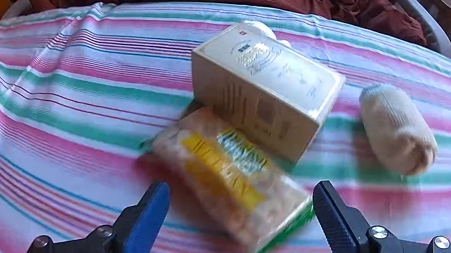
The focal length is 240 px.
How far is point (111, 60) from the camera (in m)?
0.214
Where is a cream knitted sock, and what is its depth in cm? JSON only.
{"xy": [404, 144], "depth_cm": 13.6}
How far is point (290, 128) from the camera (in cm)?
14.2
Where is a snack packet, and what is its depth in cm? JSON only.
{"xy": [240, 188], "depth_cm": 12.6}
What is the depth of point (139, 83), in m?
0.197
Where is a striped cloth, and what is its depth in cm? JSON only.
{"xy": [85, 83], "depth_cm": 19.1}
